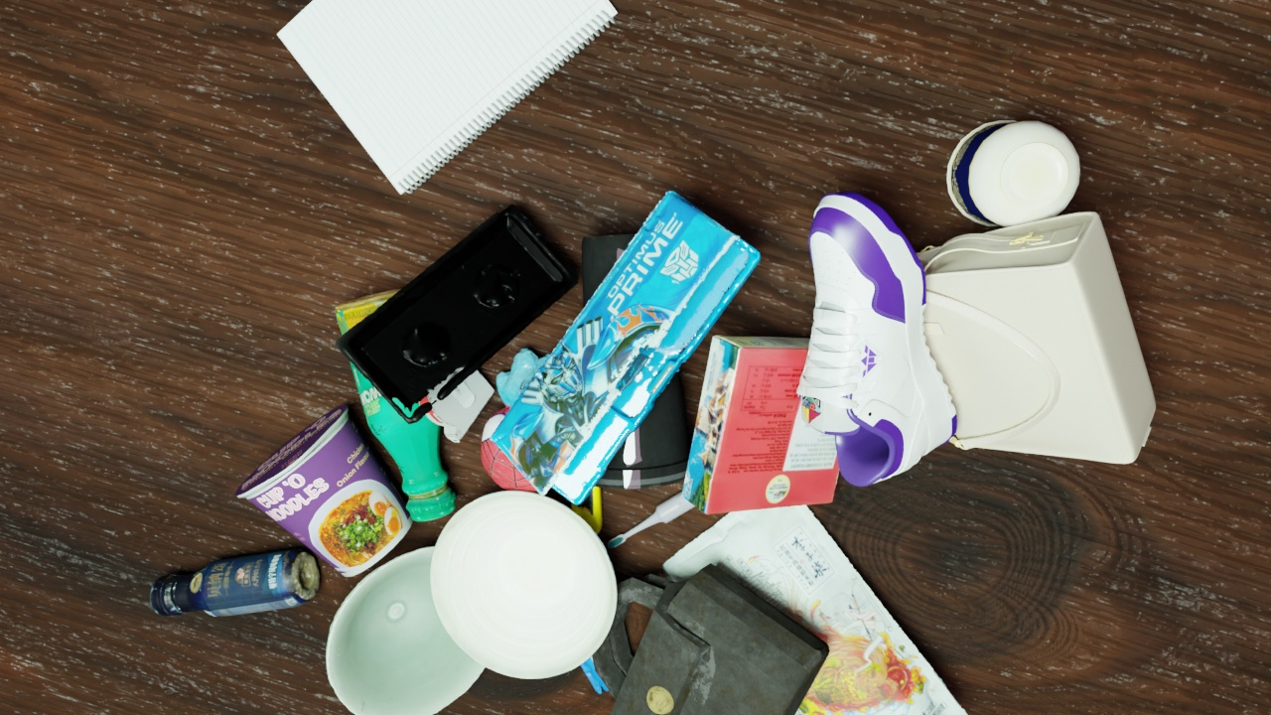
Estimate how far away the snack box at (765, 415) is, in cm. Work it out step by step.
Opposite edges: (760, 336), (760, 508)
True size across the line of sight ≈ 14.5 cm
Apparent size = 508 − 336 = 172 px
Focal length ≈ 910 px
Depth = focal length × true size ÷ apparent size = 910 × 14.5 ÷ 172 = 76.7 cm
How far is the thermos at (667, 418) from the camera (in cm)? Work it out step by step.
Opposite edges: (622, 234), (645, 488)
True size across the line of sight ≈ 21.9 cm
Apparent size = √((645 − 622)² + (488 − 234)²) = 255 px
Depth = focal length × true size ÷ apparent size = 910 × 21.9 ÷ 255 = 78.2 cm
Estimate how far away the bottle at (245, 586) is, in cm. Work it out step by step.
Opposite edges: (150, 597), (320, 574)
True size across the line of sight ≈ 16.8 cm
Apparent size = √((320 − 150)² + (597 − 574)²) = 172 px
Depth = focal length × true size ÷ apparent size = 910 × 16.8 ÷ 172 = 88.9 cm
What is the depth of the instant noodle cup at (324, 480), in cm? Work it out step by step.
Opposite edges: (287, 442), (381, 560)
True size across the line of sight ≈ 13.8 cm
Apparent size = √((381 − 287)² + (560 − 442)²) = 151 px
Depth = focal length × true size ÷ apparent size = 910 × 13.8 ÷ 151 = 83.2 cm
